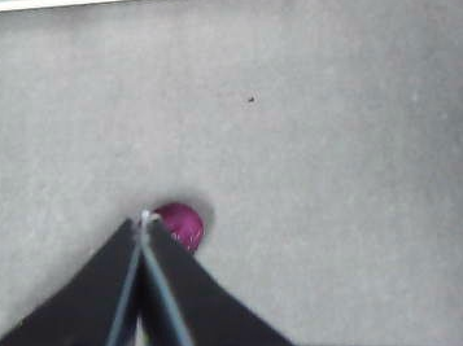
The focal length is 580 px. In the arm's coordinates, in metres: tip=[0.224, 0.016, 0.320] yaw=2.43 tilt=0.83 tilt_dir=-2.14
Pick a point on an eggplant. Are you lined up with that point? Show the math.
Eggplant: at (180, 223)
Spot straight below the gripper: (208, 343)
Gap right in the picture ~ -0.014 m
Gap up in the picture ~ 0.073 m
Picture right, in the arm's axes = (cos(yaw), sin(yaw)) = (cos(2.43), sin(2.43)) = (-0.757, 0.653)
Picture up, in the arm's axes = (-sin(yaw), cos(yaw)) = (-0.653, -0.757)
Move = gap right * picture right + gap up * picture up = -0.014 * (-0.757, 0.653) + 0.073 * (-0.653, -0.757) = (-0.037, -0.064) m
Target = tip + move = (0.224, 0.016) + (-0.037, -0.064) = (0.187, -0.048) m
Length of the move = sqrt((-0.037)**2 + (-0.064)**2) = 0.074 m
Lined up (within 0.02 m)? 0.074 >= 0.02, so no
